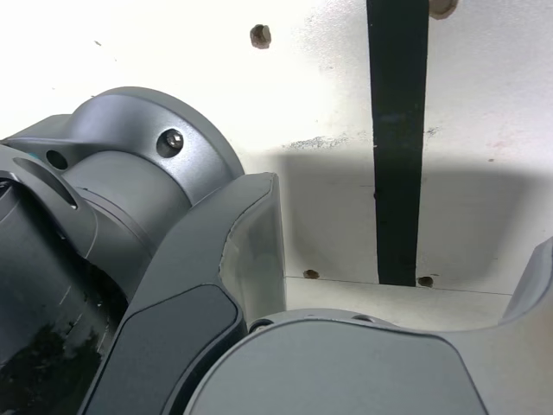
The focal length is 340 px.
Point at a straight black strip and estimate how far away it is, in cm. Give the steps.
Position in the image: (398, 130)
Edge pixels: (373, 143), (422, 143)
Span in the image = 422 - 373 = 49 px
True span ≈ 2.0 cm
Depth = focal length × true span / span in the image = 340 × 2.0 / 49 = 13.9 cm
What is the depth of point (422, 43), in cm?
11.8
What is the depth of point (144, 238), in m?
0.136
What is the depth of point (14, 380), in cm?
9.2
